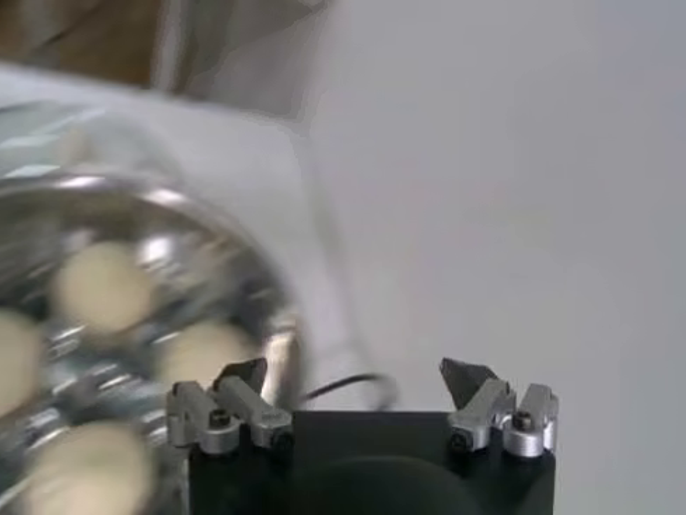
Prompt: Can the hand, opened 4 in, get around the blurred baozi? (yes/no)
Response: Yes

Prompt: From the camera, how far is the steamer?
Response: About 14.5 in

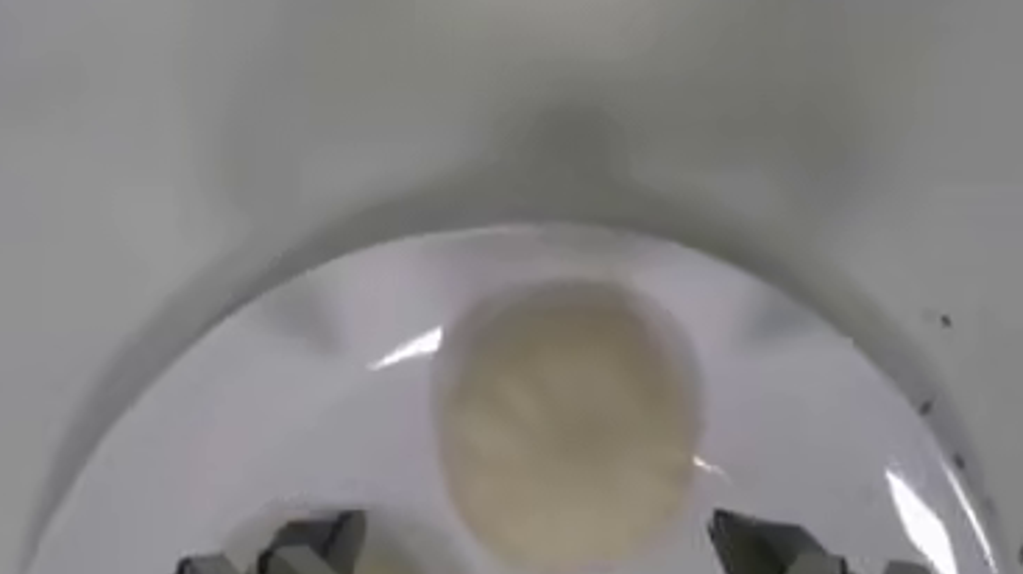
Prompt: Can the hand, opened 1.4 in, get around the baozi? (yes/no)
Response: No

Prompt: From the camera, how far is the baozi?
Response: About 11.7 in

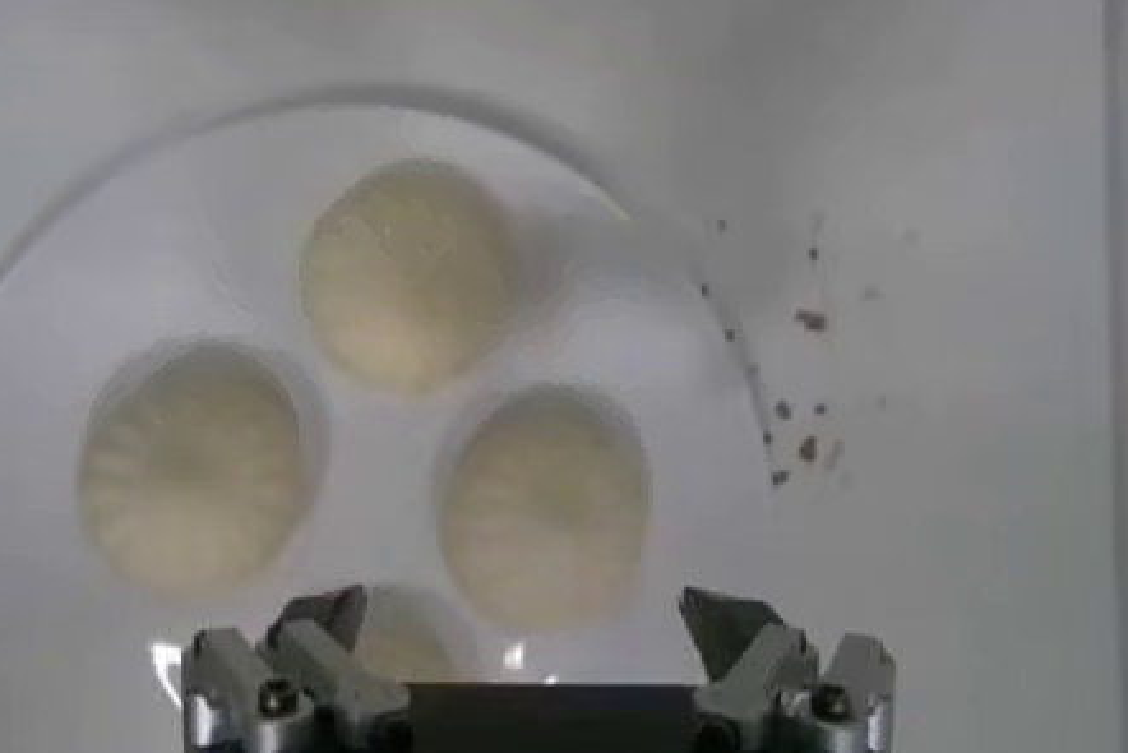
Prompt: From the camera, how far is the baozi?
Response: About 12.9 in

